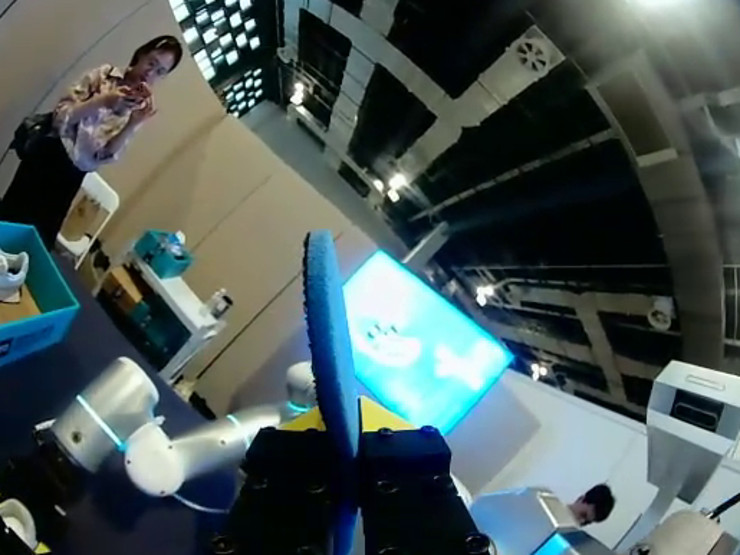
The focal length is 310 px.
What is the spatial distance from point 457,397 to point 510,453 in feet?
4.449

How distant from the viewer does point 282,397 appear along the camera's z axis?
198.9 cm

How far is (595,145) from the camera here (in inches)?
123.06

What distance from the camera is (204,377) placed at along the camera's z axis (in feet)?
6.391

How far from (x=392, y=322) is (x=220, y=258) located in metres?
1.385

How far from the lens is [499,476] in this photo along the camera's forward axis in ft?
6.639

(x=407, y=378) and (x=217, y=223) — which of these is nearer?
(x=407, y=378)

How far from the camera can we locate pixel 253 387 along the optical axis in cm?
197.4

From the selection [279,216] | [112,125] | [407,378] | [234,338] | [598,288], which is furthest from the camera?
[598,288]

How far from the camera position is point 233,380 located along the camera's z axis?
1.966 metres

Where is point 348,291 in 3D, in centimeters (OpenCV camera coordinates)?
(-13.1, 8.3, 184.7)

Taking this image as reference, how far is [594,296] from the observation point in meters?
5.039

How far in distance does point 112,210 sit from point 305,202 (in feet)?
4.840

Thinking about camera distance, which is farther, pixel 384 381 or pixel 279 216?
pixel 279 216

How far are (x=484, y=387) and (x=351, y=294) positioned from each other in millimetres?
942

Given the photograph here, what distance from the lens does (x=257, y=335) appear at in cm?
203.7

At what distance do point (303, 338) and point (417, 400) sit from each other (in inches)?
37.31

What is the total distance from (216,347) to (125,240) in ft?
4.257

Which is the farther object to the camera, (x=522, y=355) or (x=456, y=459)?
(x=522, y=355)

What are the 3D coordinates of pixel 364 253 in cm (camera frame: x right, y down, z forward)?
(-4.1, -17.2, 221.3)

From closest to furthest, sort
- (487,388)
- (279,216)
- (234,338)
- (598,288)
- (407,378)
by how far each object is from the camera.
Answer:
(487,388) → (407,378) → (234,338) → (279,216) → (598,288)

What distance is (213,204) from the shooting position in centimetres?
216.1

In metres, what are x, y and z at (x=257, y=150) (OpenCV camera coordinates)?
(-0.930, -1.080, 2.283)
